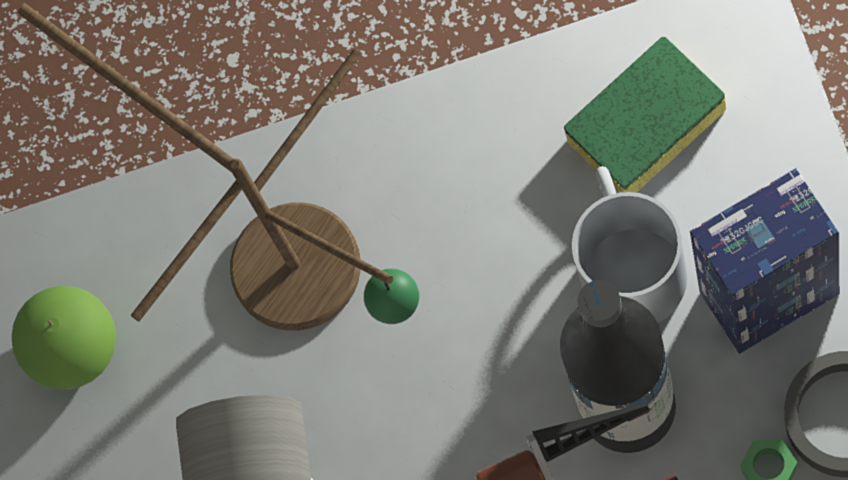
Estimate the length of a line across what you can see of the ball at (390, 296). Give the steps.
Real size: about 4.2 cm
Endpoints: (366, 308), (415, 284)
Size in pixels = sqrt((415 - 366)^2 + (308 - 284)^2) = 55 px
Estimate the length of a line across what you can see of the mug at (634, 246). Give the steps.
Real size: about 9.4 cm
Endpoints: (579, 220), (686, 271)
Size in pixels = sqrt((686 - 579)^2 + (271 - 220)^2) = 119 px
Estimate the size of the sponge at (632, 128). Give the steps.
Real size: about 11.8 cm
Endpoints: (592, 166), (698, 68)
Size in pixels = sqrt((698 - 592)^2 + (166 - 68)^2) = 144 px
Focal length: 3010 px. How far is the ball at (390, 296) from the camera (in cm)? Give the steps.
Depth = focal length * real size / size in pixels = 3010 * 4.2 / 55 = 229.9 cm
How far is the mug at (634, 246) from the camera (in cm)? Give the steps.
Depth = focal length * real size / size in pixels = 3010 * 9.4 / 119 = 237.8 cm
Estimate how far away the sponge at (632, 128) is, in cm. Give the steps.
Depth = focal length * real size / size in pixels = 3010 * 11.8 / 144 = 246.7 cm
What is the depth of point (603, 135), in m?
2.437
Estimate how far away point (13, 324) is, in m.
2.432
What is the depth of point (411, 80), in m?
2.511
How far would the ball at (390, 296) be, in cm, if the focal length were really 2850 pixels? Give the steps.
Depth = focal length * real size / size in pixels = 2850 * 4.2 / 55 = 217.6 cm
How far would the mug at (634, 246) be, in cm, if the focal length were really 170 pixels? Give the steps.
Depth = focal length * real size / size in pixels = 170 * 9.4 / 119 = 13.4 cm
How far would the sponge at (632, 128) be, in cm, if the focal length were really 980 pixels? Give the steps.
Depth = focal length * real size / size in pixels = 980 * 11.8 / 144 = 80.3 cm
